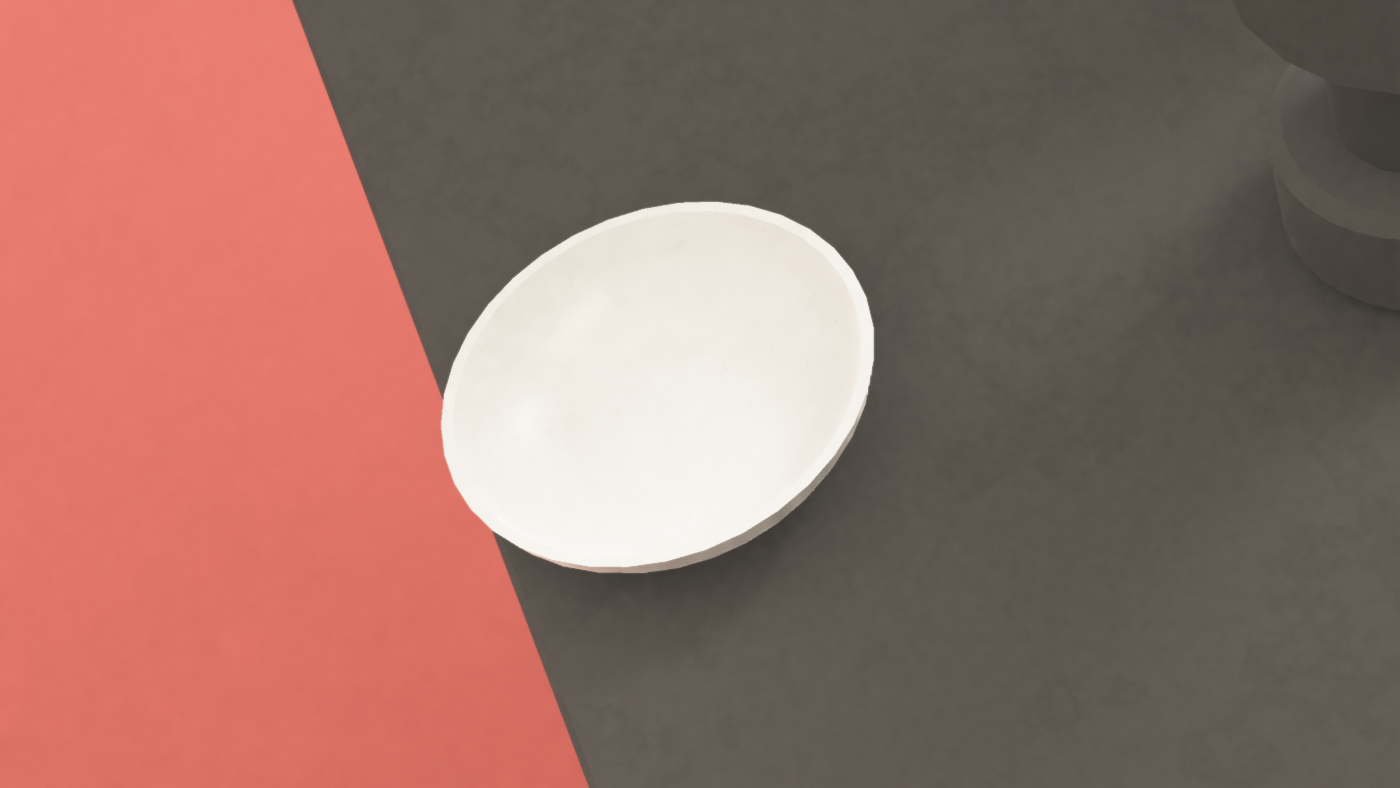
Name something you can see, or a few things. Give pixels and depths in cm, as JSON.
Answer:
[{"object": "bowl", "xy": [659, 387], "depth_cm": 75.7}]

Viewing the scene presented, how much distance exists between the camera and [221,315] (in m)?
1.897

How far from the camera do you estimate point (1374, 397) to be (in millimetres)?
700

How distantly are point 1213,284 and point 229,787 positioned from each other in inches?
41.33

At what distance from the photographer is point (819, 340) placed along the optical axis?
744mm

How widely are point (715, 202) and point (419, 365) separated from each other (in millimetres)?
1081

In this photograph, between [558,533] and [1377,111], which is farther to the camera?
[558,533]

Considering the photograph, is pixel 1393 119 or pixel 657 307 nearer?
pixel 1393 119

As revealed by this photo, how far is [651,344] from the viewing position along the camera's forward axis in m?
0.766

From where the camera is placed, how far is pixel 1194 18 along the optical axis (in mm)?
786

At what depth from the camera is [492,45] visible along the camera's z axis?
85.4cm

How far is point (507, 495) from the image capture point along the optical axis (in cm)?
73.7

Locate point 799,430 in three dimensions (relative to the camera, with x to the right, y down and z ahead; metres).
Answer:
(0.024, 0.009, 0.735)

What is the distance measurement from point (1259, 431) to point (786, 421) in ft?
0.378

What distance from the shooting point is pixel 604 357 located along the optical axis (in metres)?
0.766

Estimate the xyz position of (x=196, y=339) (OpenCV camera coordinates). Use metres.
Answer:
(-0.316, -0.034, 1.890)

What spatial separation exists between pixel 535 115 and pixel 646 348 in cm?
9.9
